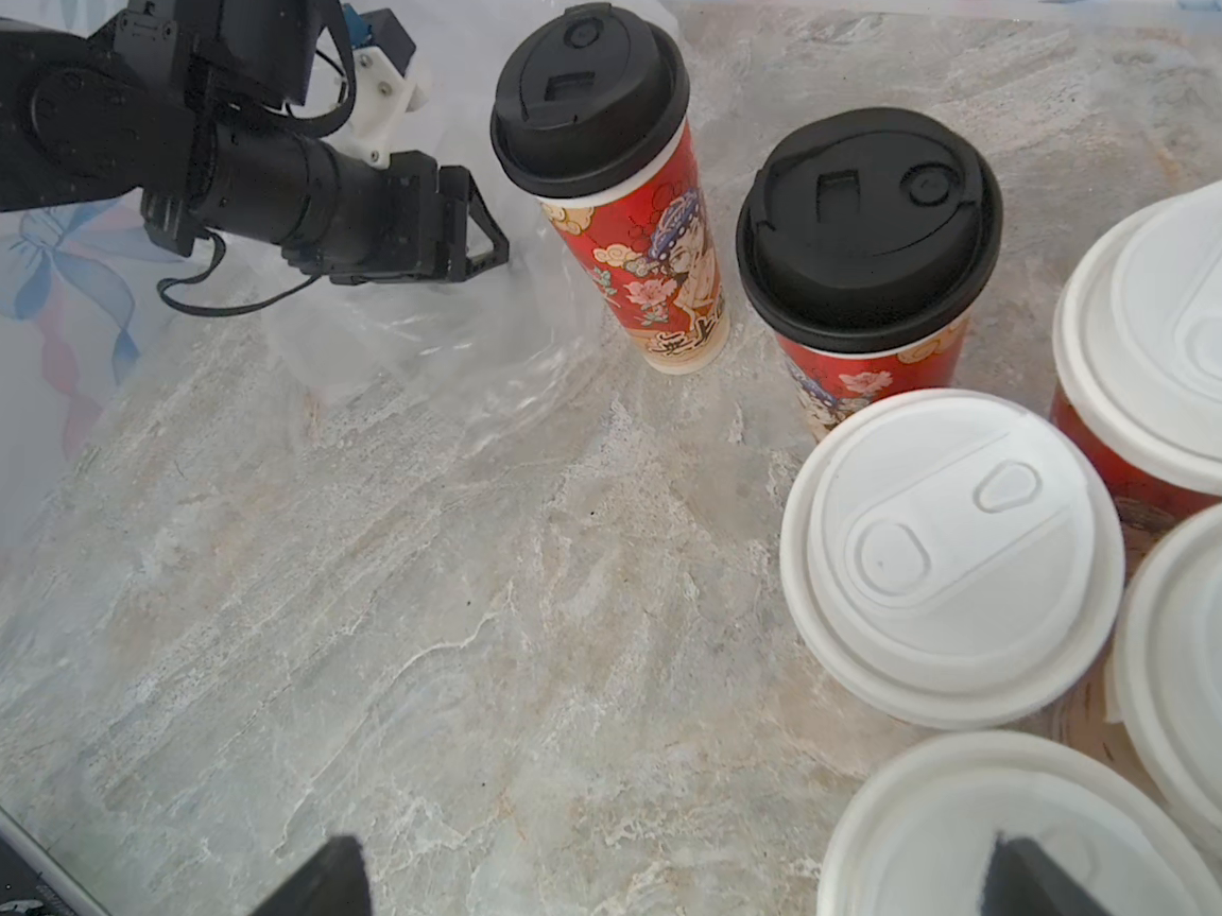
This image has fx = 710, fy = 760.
Q1. how far away is the white lid @ (952, 552) from the camera in this shot
Measure in centimetres.
A1. 18.6 cm

Q2. Could a parallel gripper set to 20 cm close around the white lid @ (952, 552)? Return a boolean.
A2. True

